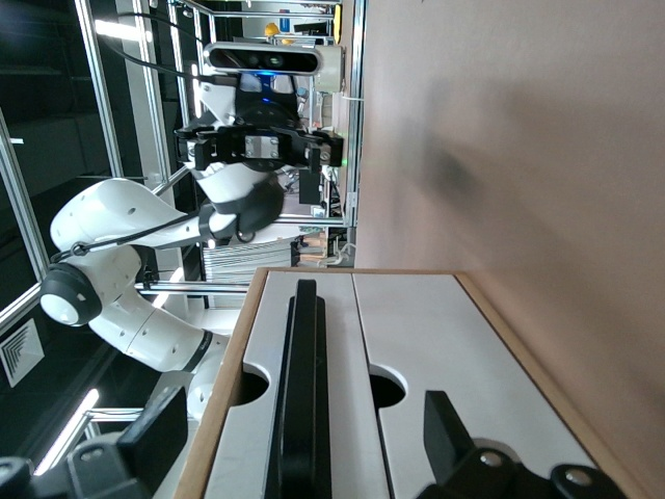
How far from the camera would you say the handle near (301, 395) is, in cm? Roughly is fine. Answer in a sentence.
The camera is separated from the handle near (301, 395) by 18 cm.
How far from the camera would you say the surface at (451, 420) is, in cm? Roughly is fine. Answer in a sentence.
The camera is separated from the surface at (451, 420) by 12 cm.
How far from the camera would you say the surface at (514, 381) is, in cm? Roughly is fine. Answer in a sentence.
The camera is separated from the surface at (514, 381) by 23 cm.
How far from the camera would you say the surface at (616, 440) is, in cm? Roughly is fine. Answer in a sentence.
The camera is separated from the surface at (616, 440) by 18 cm.
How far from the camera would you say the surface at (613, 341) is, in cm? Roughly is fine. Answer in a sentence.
The camera is separated from the surface at (613, 341) by 19 cm.
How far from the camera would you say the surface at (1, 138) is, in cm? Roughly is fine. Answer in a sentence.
The camera is separated from the surface at (1, 138) by 129 cm.
